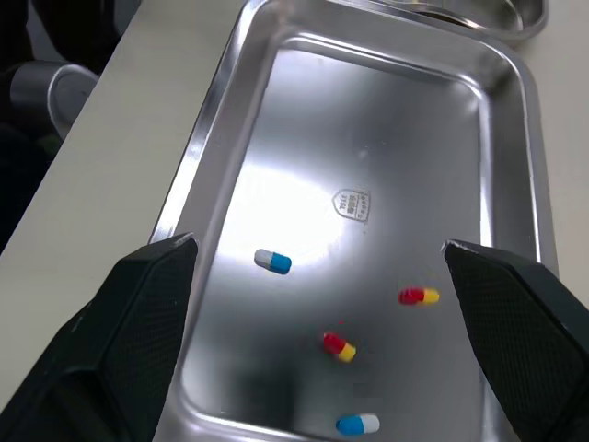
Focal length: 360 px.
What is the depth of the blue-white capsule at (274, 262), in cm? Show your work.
True span ≈ 2.0 cm
Edges: (255, 255), (289, 267)
Span in pixels = √((289 - 255)² + (267 - 255)²) = 36 px
Depth = focal length · true span / span in pixels = 360 · 2.0 / 36 = 20.0 cm
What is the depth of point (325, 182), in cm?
22.4
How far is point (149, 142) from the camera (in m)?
0.220
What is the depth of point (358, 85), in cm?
26.0
